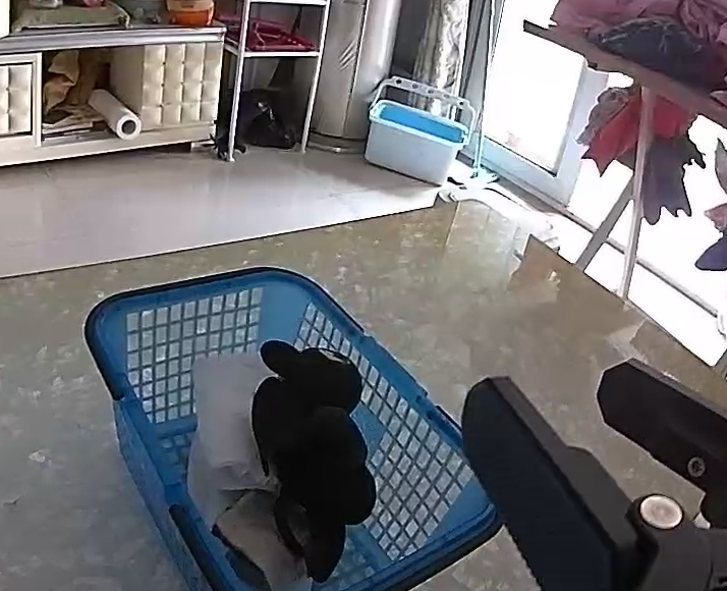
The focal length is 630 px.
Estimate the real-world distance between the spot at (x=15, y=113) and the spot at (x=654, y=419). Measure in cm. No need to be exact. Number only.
172
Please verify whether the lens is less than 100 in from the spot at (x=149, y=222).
yes
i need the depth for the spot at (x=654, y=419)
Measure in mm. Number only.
137
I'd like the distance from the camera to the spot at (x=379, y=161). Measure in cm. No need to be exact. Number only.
210
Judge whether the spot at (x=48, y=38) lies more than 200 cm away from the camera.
no
